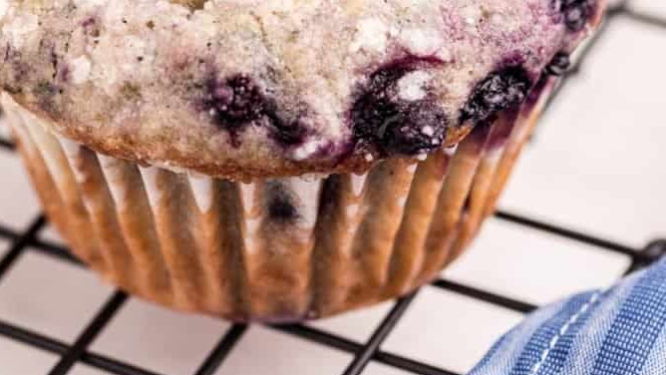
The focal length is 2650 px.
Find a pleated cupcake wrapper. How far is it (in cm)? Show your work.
Pixel: (270, 220)
Edge pixels: (55, 225), (491, 211)
Apparent size = √((491 - 55)² + (225 - 211)²) = 436 px
Real size ≈ 5.1 cm
Depth = focal length × real size / apparent size = 2650 × 5.1 / 436 = 31.0 cm
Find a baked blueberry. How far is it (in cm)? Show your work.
Pixel: (395, 117)
Edge pixels: (358, 94), (442, 145)
Apparent size = √((442 - 358)² + (145 - 94)²) = 98 px
Real size ≈ 1.1 cm
Depth = focal length × real size / apparent size = 2650 × 1.1 / 98 = 29.7 cm
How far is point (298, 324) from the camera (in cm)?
32.6
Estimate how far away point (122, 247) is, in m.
0.32
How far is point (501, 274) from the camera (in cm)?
33.5
